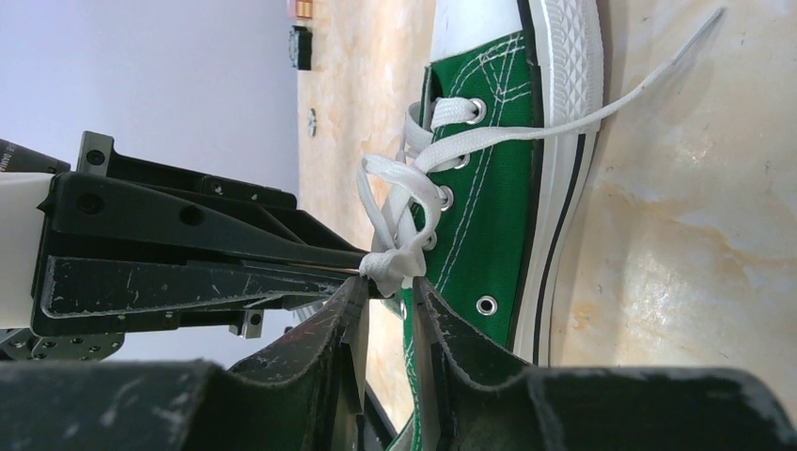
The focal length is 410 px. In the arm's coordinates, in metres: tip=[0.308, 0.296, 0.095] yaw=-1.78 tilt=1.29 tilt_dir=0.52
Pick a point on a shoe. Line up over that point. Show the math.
Shoe: pixel (472, 220)
Where the gripper would land: (467, 277)
Error right in the image ≈ 0.005 m
Error up in the image ≈ 0.024 m
Image right, in the arm's axes = (cos(yaw), sin(yaw)) = (cos(-1.78), sin(-1.78)) = (-0.208, -0.978)
Image up, in the arm's axes = (-sin(yaw), cos(yaw)) = (0.978, -0.208)
Move = error right × image right + error up × image up = 0.005 × (-0.208, -0.978) + 0.024 × (0.978, -0.208) = (0.022, -0.010) m
Target = tip + move = (0.308, 0.296) + (0.022, -0.010) = (0.330, 0.286) m
Distance to move = √(0.022² + (-0.010)²) = 0.024 m
Lined up before moving (within 0.02 m)? 0.024 ≥ 0.02, so no
